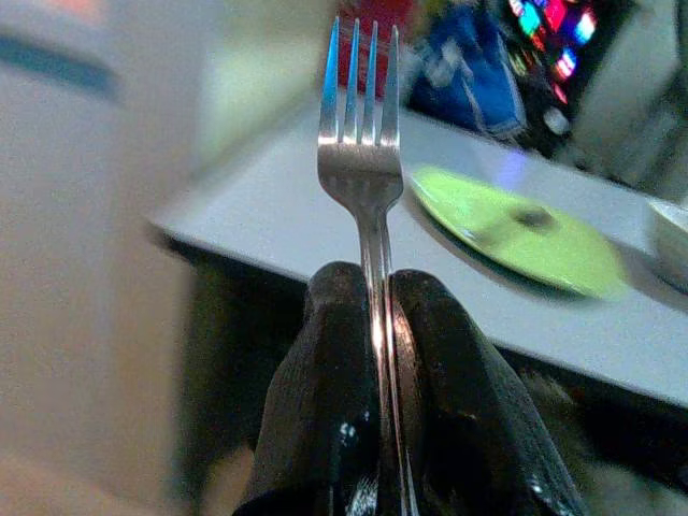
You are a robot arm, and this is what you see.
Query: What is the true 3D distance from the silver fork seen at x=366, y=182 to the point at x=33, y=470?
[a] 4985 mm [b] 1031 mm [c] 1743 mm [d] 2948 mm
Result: [b] 1031 mm
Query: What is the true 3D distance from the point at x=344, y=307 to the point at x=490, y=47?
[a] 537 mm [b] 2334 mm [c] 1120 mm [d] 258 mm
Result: [c] 1120 mm
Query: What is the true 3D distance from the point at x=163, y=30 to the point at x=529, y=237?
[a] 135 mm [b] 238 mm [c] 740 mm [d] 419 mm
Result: [d] 419 mm
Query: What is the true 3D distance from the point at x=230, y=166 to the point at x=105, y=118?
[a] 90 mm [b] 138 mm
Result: [b] 138 mm
